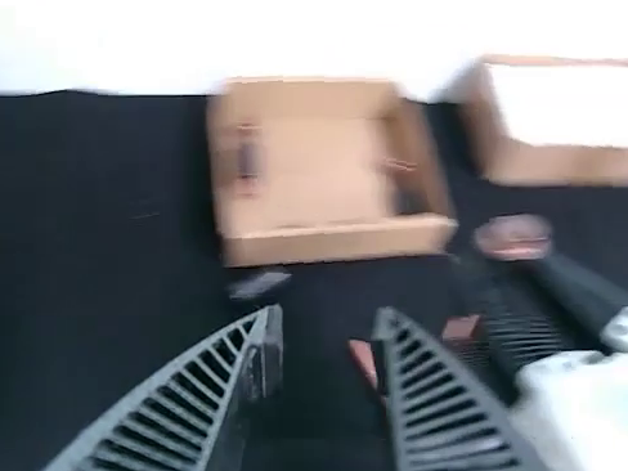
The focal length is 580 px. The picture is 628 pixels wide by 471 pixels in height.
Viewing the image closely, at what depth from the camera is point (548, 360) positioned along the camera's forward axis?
0.192 meters

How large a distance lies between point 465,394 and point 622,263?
459mm

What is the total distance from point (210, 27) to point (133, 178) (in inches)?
5.53

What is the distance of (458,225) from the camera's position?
1.599ft

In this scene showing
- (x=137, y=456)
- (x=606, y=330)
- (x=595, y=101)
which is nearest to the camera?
(x=137, y=456)

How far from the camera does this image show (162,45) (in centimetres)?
49.8

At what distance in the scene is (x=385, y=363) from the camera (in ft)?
0.355

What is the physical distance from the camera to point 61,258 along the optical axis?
1.372 feet

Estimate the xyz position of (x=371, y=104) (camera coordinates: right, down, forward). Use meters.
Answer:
(0.052, -0.119, 0.534)

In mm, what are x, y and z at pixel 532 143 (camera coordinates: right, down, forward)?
(183, -77, 493)

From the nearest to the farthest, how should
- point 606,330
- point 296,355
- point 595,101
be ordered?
point 606,330 → point 296,355 → point 595,101

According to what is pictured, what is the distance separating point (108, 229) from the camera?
43.8 cm

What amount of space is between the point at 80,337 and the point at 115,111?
0.691 feet

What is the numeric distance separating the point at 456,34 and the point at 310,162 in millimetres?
175

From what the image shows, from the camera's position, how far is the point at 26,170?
1.500 feet

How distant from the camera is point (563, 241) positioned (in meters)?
0.495

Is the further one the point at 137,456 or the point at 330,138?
the point at 330,138

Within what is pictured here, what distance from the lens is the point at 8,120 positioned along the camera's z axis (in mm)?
483

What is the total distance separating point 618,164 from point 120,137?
0.435m

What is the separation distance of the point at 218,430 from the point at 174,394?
1.3 cm

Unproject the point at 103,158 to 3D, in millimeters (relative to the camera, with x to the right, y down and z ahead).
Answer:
(-170, -62, 475)

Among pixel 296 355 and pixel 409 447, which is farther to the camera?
pixel 296 355

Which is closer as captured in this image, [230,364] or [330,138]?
[230,364]
